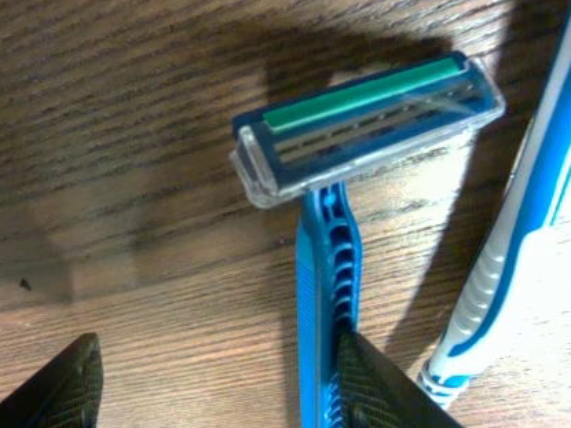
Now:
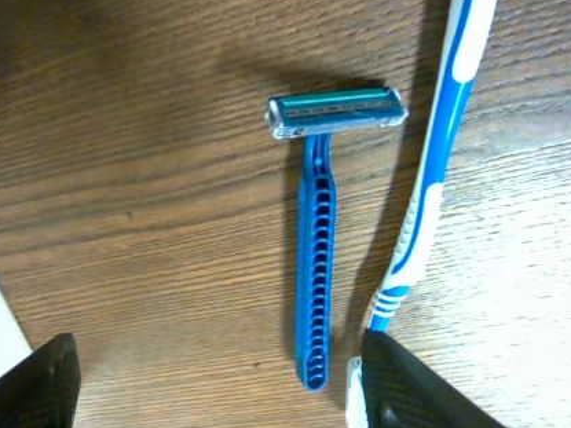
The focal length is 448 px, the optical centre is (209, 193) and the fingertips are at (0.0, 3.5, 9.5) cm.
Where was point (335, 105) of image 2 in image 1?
[367, 114]
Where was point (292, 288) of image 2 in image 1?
[292, 363]
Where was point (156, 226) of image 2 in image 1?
[68, 296]
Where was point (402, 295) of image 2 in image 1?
[465, 383]
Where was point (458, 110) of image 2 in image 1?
out of view
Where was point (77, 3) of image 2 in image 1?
out of view
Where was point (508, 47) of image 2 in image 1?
out of view
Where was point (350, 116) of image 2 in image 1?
[395, 134]
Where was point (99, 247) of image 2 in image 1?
out of view
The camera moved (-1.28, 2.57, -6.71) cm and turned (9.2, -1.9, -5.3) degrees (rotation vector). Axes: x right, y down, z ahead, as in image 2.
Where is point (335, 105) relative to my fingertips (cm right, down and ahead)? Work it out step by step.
In image 1: (367, 114)
Lens distortion: small
Without the rotation = (367, 114) rotated by (-9.2, 1.9, 5.3) degrees = (385, 202)
Disparity in y = 202 − 105 = 97 px
Pixels from centre = 202 − 193 = 9 px
Depth = (focal length × move down − pixels from centre × move ahead) ÷ disparity = (448 × 2.57 − 9 × (-6.71)) ÷ 97 = (1151.36 − (-60.39)) ÷ 97 = 1211.75 ÷ 97 = 12.5 cm
Right of the camera = (x − centre x) × depth ÷ focal length = (335 − 209) × 12.5 ÷ 448 = 3.5 cm
Down from the camera = (y − centre y) × depth ÷ focal length = (105 − 193) × 12.5 ÷ 448 = -2.5 cm
Offset = (right, down, depth) − fingertips = (3.5, -2.5, 12.5) − (0.0, 3.5, 9.5) = (3.5, -6.0, 3.0) cm
Between the fingers? no
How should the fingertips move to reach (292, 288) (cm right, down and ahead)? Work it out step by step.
In image 1: (292, 363)
Lens distortion: small
Without the rotation = (292, 363) rotated by (-9.2, 1.9, 5.3) degrees = (294, 461)
Disparity in y = 461 − 288 = 173 px
Pixels from centre = 461 − 193 = 268 px
Depth = (focal length × move down − pixels from centre × move ahead) ÷ disparity = (448 × 2.57 − 268 × (-6.71)) ÷ 173 = (1151.36 − (-1798.28)) ÷ 173 = 2949.64 ÷ 173 = 17.0 cm
Right of the camera = (x − centre x) × depth ÷ focal length = (292 − 209) × 17.0 ÷ 448 = 3.1 cm
Down from the camera = (y − centre y) × depth ÷ focal length = (288 − 193) × 17.0 ÷ 448 = 3.6 cm
Offset = (right, down, depth) − fingertips = (3.1, 3.6, 17.0) − (0.0, 3.5, 9.5) = (3.1, 0.1, 7.5) cm
Between the fingers? no
